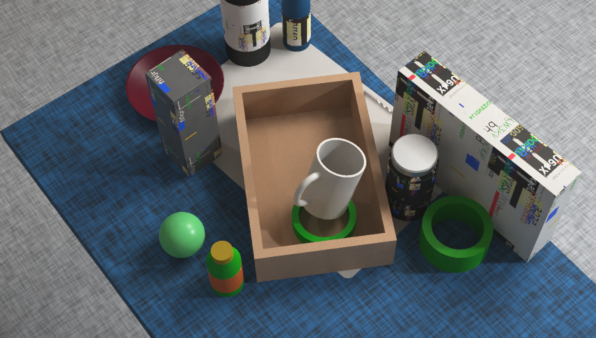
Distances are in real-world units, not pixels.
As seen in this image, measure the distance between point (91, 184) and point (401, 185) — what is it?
0.483m

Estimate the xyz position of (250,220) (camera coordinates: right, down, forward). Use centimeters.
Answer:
(-6.7, 7.2, 131.8)

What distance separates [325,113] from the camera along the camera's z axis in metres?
1.503

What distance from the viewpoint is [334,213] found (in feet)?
4.420

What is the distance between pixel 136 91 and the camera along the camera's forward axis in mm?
1517

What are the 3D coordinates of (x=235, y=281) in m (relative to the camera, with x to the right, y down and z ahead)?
(-0.088, 0.157, 1.305)

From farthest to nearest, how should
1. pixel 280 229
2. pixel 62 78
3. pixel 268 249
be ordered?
1. pixel 62 78
2. pixel 280 229
3. pixel 268 249

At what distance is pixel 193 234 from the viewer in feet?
4.357

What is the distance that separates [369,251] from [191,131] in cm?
31.1

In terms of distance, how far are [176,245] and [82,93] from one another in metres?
0.363

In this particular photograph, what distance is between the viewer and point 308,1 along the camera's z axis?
1499 mm

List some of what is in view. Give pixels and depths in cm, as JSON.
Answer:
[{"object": "mug", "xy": [327, 185], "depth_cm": 130.1}, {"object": "box", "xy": [185, 112], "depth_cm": 131.3}]

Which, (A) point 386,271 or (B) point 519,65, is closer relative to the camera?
(A) point 386,271

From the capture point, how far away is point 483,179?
1.312m

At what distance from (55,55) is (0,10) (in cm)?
24.8

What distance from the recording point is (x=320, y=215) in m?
1.348

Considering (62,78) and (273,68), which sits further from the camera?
(62,78)

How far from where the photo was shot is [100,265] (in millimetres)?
1368
